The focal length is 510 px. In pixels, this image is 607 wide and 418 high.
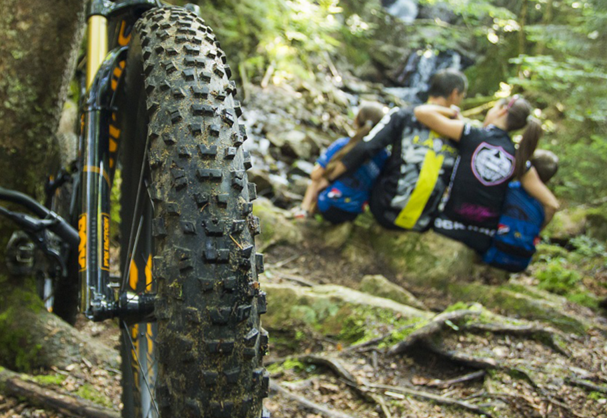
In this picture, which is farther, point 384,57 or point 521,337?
point 384,57

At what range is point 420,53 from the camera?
17.6 metres

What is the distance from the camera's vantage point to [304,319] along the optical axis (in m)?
3.25

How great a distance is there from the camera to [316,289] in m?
3.55

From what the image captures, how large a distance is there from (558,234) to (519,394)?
545 centimetres

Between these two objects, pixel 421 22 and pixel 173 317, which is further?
pixel 421 22

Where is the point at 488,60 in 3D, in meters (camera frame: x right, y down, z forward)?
(5.82, -4.78, 16.64)

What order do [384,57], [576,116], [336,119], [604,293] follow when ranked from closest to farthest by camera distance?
[604,293], [576,116], [336,119], [384,57]

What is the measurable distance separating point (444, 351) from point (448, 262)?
1900mm

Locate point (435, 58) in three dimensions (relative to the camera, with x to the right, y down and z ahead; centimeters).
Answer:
(439, -510, 1736)

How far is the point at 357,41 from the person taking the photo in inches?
686

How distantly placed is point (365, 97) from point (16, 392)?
1263cm

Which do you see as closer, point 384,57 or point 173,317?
point 173,317

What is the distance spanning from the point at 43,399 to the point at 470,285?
346cm

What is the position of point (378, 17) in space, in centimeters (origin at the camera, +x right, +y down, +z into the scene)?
(267, -700, 1837)

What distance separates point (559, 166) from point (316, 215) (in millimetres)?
3938

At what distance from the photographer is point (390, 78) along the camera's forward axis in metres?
17.5

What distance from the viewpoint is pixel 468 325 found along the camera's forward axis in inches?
122

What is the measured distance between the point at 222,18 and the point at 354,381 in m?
6.83

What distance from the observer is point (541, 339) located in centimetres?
314

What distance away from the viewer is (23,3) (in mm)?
2225

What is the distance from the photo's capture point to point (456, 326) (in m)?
3.01

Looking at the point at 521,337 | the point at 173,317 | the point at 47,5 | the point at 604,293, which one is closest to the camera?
the point at 173,317
